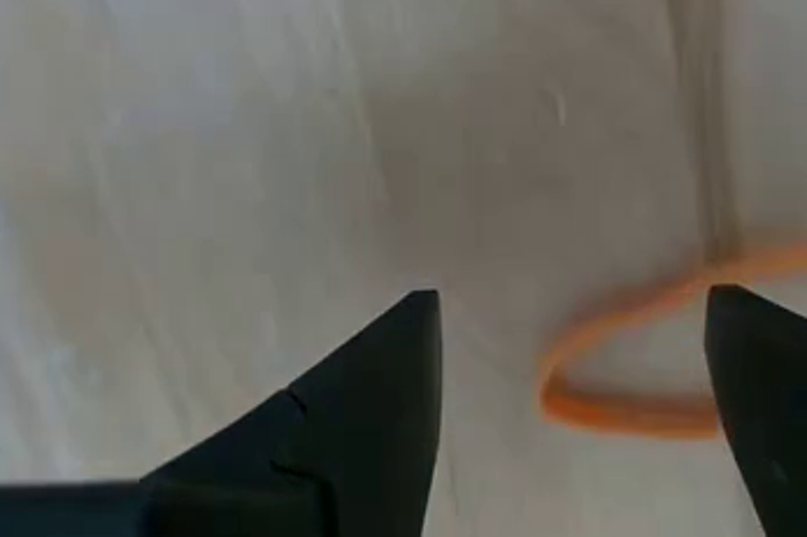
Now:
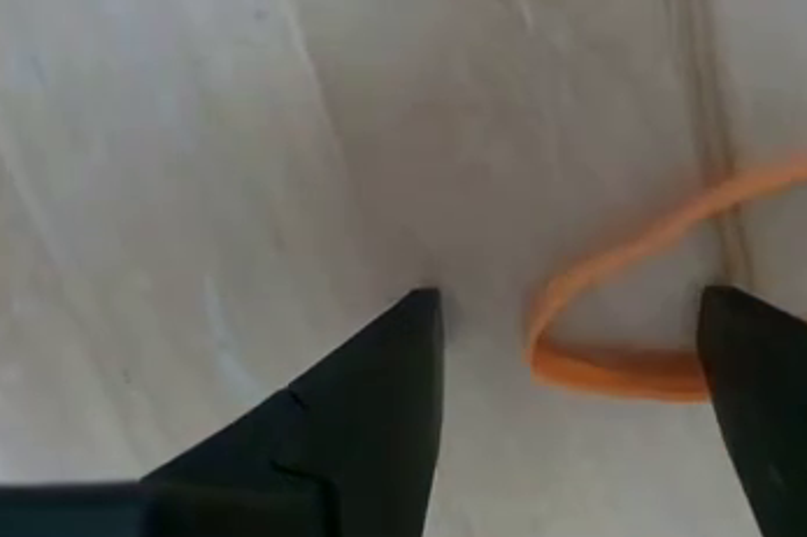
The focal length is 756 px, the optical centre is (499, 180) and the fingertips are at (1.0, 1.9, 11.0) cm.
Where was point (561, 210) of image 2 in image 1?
[580, 275]
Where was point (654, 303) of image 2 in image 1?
[657, 361]
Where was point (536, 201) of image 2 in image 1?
[558, 265]
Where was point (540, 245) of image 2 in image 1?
[558, 301]
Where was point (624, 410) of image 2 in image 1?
[624, 448]
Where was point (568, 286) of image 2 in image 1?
[581, 337]
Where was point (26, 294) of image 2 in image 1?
[112, 315]
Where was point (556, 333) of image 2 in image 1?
[568, 378]
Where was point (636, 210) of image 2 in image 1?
[645, 280]
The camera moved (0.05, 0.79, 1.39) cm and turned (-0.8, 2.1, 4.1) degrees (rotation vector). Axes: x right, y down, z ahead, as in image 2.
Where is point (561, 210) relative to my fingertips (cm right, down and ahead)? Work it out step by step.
Same point in image 1: (580, 275)
Lens distortion: small
Without the rotation = (580, 275) rotated by (0.8, -2.1, -4.1) degrees = (558, 259)
Shift in y = 259 - 210 = 49 px
Pixels from centre = 259 - 180 = 79 px
Depth = (focal length · move down - pixels from centre · move ahead) / shift = (756 · 0.79 - 79 · 1.39) / 49 = (597.24 - 109.81) / 49 = 487.43 / 49 = 9.9 cm
Right of the camera = (x - centre x) · depth / focal length = (561 - 499) · 9.9 / 756 = 0.8 cm
Down from the camera = (y - centre y) · depth / focal length = (210 - 180) · 9.9 / 756 = 0.4 cm
From the fingertips = (right, down, depth) - fingertips = (0.8, 0.4, 9.9) - (1.0, 1.9, 11.0) = (-0.2, -1.5, -1.1) cm
If I closed now, would that point be between the fingertips? maybe
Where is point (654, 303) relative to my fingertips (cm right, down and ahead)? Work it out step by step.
Same point in image 1: (657, 361)
Lens distortion: small
Without the rotation = (657, 361) rotated by (0.8, -2.1, -4.1) degrees = (640, 338)
Shift in y = 338 - 303 = 35 px
Pixels from centre = 338 - 180 = 158 px
Depth = (focal length · move down - pixels from centre · move ahead) / shift = (756 · 0.79 - 158 · 1.39) / 35 = (597.24 - 219.62) / 35 = 377.62 / 35 = 10.8 cm
Right of the camera = (x - centre x) · depth / focal length = (654 - 499) · 10.8 / 756 = 2.2 cm
Down from the camera = (y - centre y) · depth / focal length = (303 - 180) · 10.8 / 756 = 1.8 cm
From the fingertips = (right, down, depth) - fingertips = (2.2, 1.8, 10.8) - (1.0, 1.9, 11.0) = (1.2, -0.1, -0.2) cm
If I closed now, would that point be between the fingertips? yes
